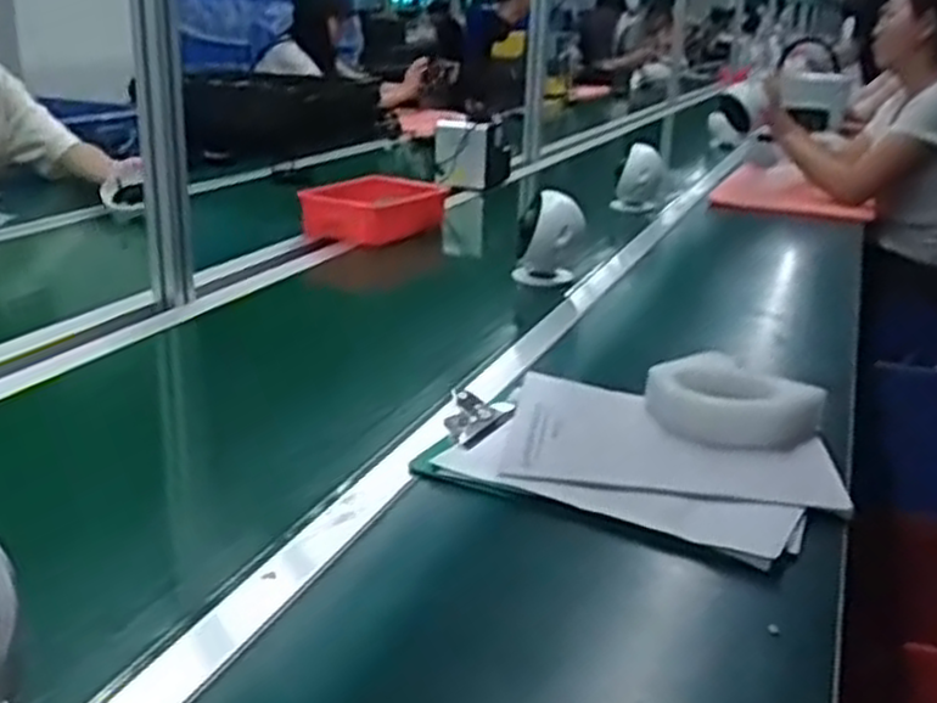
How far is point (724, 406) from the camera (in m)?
0.93
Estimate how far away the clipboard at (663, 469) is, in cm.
86.3
